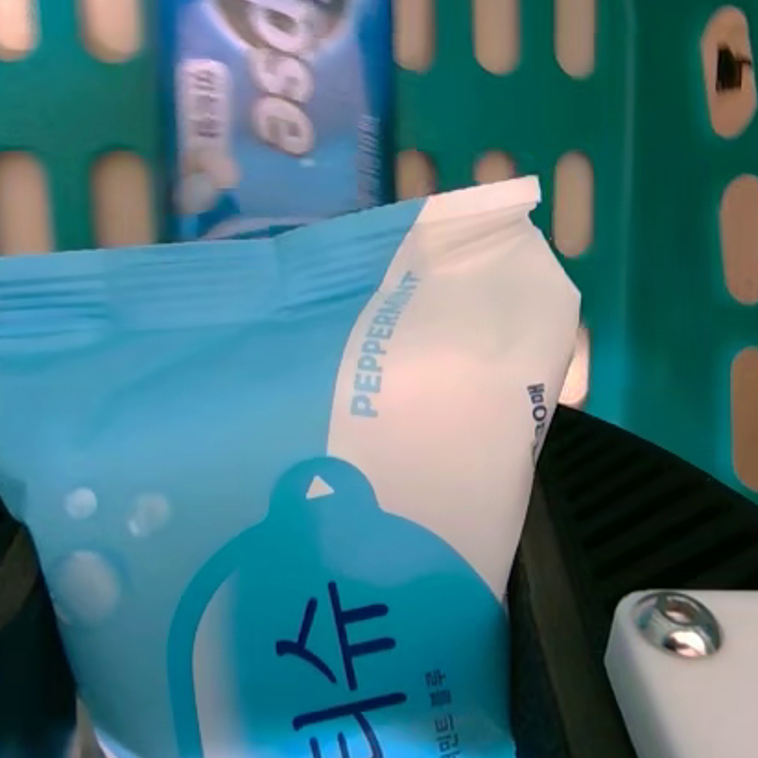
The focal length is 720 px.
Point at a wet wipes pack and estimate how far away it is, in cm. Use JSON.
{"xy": [266, 524], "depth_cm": 8.3}
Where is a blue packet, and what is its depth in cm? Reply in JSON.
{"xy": [275, 98], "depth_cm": 11.2}
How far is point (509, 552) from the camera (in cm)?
8.9
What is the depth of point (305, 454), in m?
0.084
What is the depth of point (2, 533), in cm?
8.5
